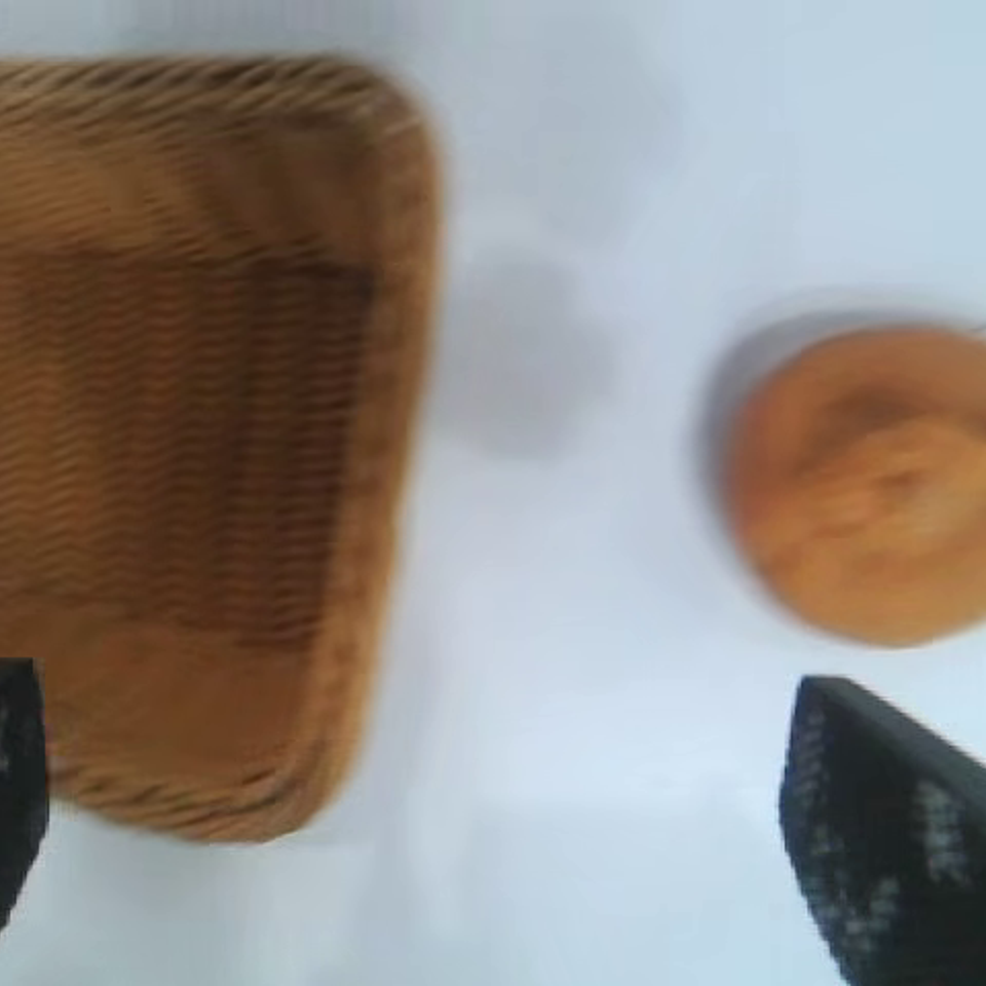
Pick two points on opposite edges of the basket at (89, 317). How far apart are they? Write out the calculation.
Physical size ≈ 20.0 cm
Edges: (93, 62), (93, 808)
Apparent size = 808 - 62 = 746 px
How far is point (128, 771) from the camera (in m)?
0.283
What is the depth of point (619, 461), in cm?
31.7
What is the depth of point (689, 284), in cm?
31.2
